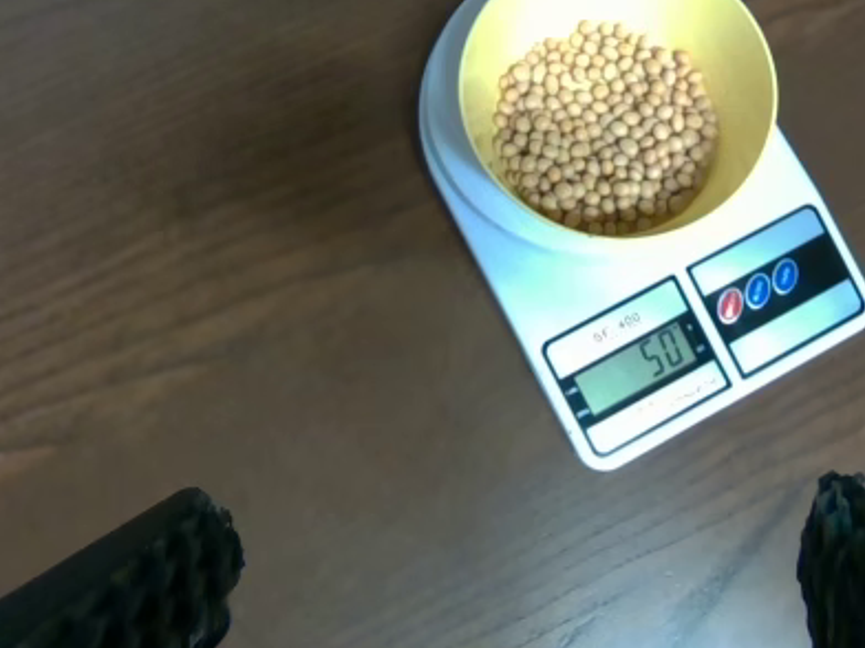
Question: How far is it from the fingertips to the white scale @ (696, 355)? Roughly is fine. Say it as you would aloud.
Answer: Twenty-three centimetres.

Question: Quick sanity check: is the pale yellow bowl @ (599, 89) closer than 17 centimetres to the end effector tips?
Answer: Nope.

